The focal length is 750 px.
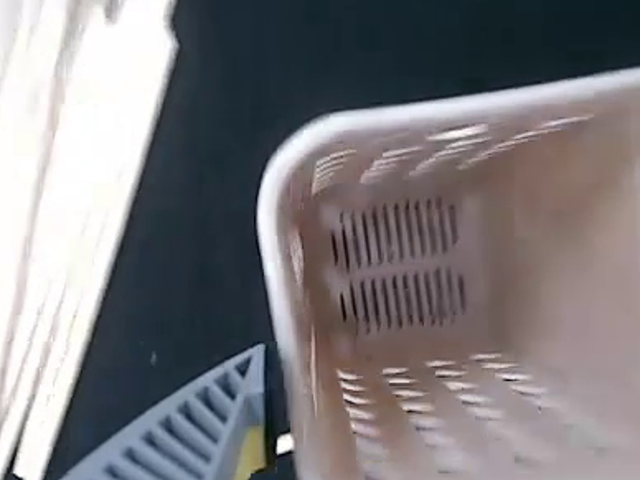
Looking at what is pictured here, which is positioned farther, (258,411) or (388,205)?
(388,205)

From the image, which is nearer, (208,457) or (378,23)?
(208,457)

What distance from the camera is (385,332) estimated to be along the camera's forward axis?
0.836 ft

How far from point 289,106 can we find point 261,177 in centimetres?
2.8

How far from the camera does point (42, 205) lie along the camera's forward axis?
270 millimetres

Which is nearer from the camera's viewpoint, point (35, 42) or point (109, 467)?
point (109, 467)

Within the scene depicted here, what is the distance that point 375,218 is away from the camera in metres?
0.254

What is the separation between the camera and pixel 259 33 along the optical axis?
270 millimetres

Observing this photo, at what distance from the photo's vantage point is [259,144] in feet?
0.894

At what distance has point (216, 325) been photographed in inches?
10.92

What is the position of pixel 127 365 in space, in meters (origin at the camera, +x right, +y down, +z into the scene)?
(-0.071, 0.047, 0.277)

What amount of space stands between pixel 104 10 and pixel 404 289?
14.4cm

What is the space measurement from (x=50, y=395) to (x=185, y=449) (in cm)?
19.0

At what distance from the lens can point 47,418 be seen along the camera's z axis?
275 millimetres

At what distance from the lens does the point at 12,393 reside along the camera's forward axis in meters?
0.273

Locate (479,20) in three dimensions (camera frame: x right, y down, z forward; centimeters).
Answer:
(5.7, -7.9, 27.3)

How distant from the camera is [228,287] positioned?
0.277 meters

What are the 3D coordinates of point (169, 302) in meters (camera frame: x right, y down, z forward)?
(-0.056, 0.023, 0.276)

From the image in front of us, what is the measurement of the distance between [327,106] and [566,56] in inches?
3.49

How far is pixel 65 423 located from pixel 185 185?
3.92 inches
